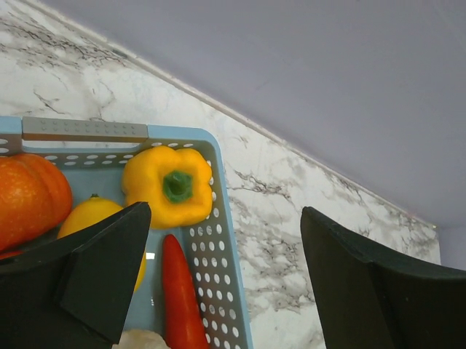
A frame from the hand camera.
[request] Estimate the real-world distance between the yellow pepper at (165, 177) and the orange pumpkin at (36, 198).
[reply] about 8.6cm
[request] Camera distance of the orange pumpkin at (36, 198)?
[reply] about 17.5cm
[request] Which is further off, the blue basket or the fruit at (96, 209)?
[reply] the blue basket
[request] Would you say the yellow pepper is wider than 5cm? (yes/no)
[reply] yes
[request] What is the Euclidean distance between the fruit at (96, 209) and the blue basket at (92, 169)?
[reply] about 6.8cm
